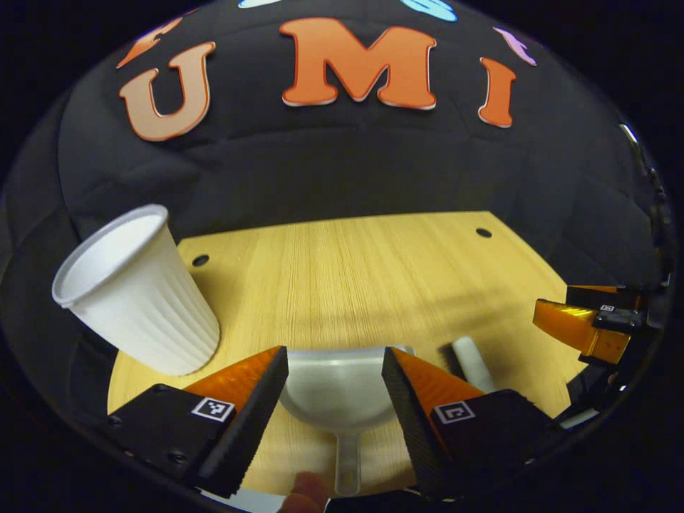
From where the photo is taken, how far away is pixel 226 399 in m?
0.071

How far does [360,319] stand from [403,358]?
19.2cm

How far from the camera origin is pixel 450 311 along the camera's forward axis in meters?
0.309

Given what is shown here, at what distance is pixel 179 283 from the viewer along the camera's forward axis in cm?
19.5

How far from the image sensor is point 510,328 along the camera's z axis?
268 mm

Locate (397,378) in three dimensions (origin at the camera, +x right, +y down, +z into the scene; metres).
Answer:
(0.031, 0.075, 0.104)

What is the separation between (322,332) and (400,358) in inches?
7.45

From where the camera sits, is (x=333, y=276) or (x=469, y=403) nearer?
(x=469, y=403)

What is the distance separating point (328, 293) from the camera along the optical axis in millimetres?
351

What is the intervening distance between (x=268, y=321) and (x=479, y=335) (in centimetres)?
31.1

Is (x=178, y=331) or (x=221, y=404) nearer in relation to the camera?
(x=221, y=404)

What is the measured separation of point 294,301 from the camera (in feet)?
1.111

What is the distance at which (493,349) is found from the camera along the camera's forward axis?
245mm

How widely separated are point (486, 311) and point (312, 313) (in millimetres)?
274

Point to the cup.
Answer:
(137, 296)

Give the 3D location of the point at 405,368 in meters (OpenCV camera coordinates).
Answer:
(0.035, 0.069, 0.109)

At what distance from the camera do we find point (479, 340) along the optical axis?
0.854 feet

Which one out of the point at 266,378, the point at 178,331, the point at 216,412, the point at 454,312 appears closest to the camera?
the point at 216,412
